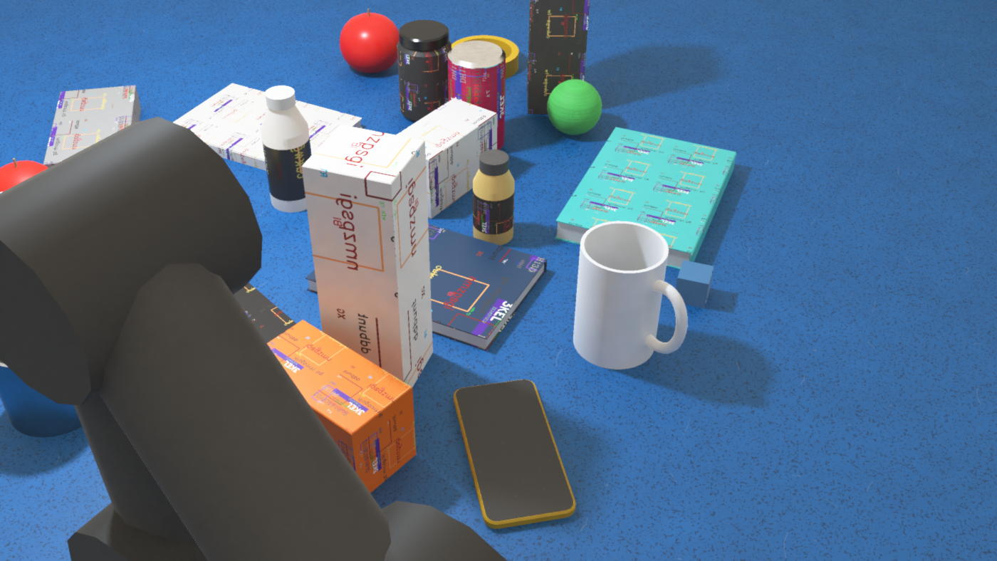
In the comparison between the bottle @ <285, 149> and the mug @ <623, 296>, the closer to the camera is the mug.
A string stretched from the mug @ <623, 296> to the spot at <584, 329> would measure 62 mm.
The distance separating the spot at <315, 317> and the jar @ <423, 67> is roughly 387 mm.
